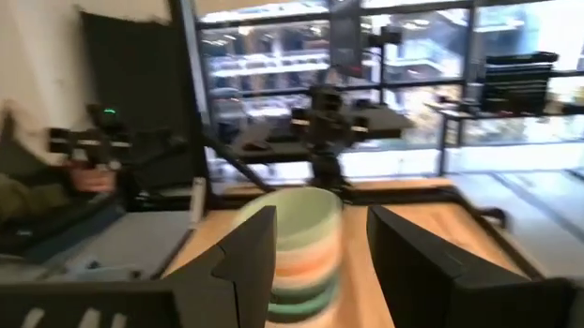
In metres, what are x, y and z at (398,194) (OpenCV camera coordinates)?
(0.323, 0.093, 0.917)

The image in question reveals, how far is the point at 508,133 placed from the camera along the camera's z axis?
3.759 metres

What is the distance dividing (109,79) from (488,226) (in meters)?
3.289

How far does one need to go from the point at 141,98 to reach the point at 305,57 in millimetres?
1889

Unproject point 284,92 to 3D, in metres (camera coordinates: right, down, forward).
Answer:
(-0.085, -0.898, 3.823)

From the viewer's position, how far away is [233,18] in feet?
11.754

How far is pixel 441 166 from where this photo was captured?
308.4 cm

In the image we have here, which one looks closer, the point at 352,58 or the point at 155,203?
the point at 155,203

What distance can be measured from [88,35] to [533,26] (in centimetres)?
483.0

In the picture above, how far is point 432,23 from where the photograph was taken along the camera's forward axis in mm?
3646

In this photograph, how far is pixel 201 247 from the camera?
74.3 cm

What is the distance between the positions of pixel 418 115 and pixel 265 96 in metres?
1.890

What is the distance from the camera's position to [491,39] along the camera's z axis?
11.969 feet

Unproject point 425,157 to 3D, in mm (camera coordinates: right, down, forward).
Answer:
(1557, -71, 3511)

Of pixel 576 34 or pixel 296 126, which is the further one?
pixel 576 34

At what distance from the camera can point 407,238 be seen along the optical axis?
7.6cm

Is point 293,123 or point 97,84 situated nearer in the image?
point 293,123

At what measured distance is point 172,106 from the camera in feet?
10.457

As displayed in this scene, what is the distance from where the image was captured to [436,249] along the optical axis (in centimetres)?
7.0

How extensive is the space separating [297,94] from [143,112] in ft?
5.801

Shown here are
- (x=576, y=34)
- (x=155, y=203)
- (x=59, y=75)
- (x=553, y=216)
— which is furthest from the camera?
(x=576, y=34)

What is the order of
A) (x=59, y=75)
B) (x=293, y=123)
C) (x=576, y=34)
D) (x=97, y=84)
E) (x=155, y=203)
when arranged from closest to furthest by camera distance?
(x=293, y=123)
(x=155, y=203)
(x=59, y=75)
(x=97, y=84)
(x=576, y=34)

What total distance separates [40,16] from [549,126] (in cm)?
540.0
